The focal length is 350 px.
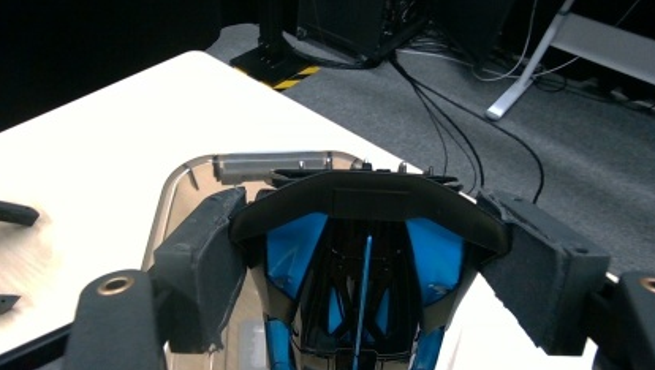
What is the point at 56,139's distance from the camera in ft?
1.472

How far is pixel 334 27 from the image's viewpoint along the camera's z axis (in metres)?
1.743

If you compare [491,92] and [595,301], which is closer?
[595,301]

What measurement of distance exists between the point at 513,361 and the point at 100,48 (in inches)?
51.08

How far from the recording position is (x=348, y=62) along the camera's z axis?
1795 mm

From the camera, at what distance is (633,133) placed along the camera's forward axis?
1591mm

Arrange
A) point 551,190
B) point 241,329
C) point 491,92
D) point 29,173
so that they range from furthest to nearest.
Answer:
1. point 491,92
2. point 551,190
3. point 29,173
4. point 241,329

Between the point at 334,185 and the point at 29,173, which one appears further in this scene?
the point at 29,173

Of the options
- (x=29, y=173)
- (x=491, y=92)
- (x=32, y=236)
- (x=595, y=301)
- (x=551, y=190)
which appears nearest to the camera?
(x=595, y=301)

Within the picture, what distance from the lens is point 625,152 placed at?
149.6 centimetres

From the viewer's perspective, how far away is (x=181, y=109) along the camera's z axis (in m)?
0.505

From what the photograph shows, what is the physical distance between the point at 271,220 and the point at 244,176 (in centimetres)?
22.1

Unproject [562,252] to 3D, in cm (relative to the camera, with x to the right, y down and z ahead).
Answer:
(4.4, 1.3, 6.4)

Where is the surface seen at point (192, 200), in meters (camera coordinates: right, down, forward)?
(-0.110, 0.012, 0.280)

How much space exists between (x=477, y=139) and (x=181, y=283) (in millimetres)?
1587

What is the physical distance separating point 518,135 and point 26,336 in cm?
169.3

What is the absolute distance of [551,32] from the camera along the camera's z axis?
4.993ft

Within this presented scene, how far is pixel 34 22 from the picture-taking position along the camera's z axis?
2.907 ft

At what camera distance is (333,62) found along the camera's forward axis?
1.778 meters

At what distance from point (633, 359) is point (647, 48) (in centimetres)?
192.3

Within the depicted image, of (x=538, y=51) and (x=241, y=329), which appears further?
(x=538, y=51)

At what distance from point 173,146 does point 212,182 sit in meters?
0.211

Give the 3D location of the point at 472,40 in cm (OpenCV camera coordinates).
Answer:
(73.2, -73.3, 172.9)
